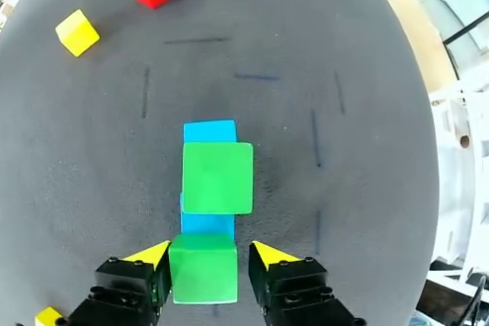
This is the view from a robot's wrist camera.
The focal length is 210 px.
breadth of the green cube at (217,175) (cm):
2.9
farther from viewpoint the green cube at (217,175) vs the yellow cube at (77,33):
yellow cube
